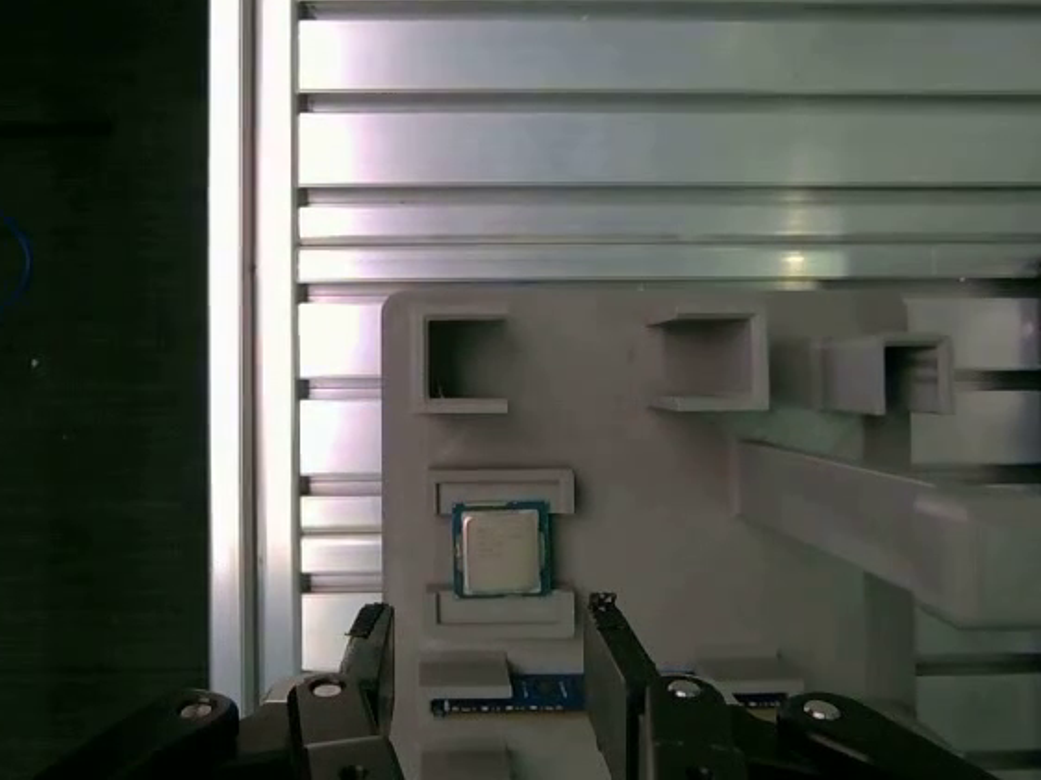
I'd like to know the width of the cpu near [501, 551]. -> about 3.8 cm
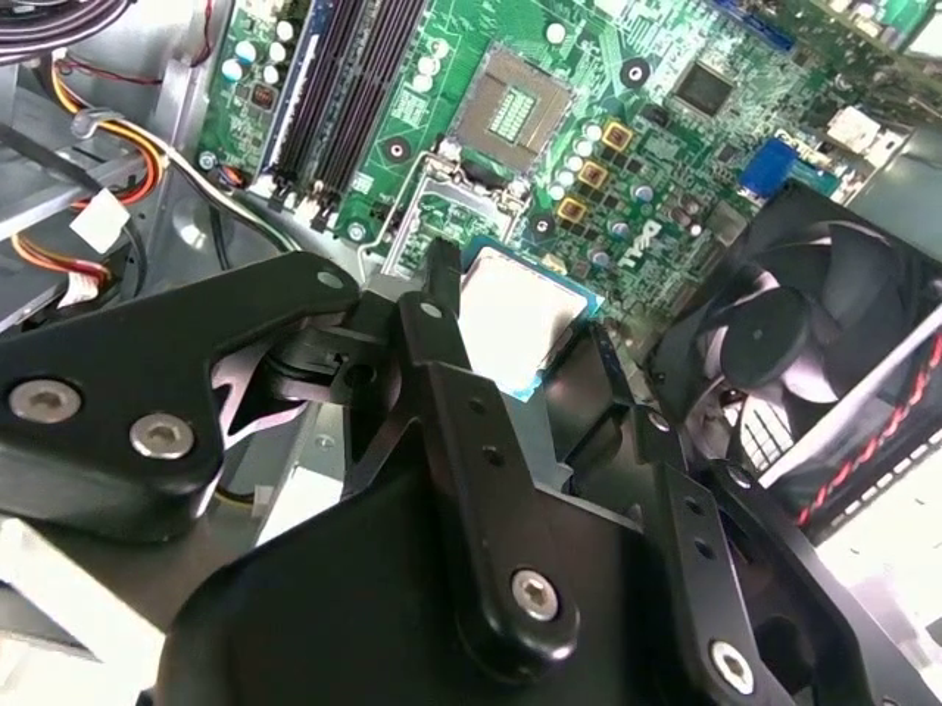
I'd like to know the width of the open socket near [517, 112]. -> about 3.9 cm
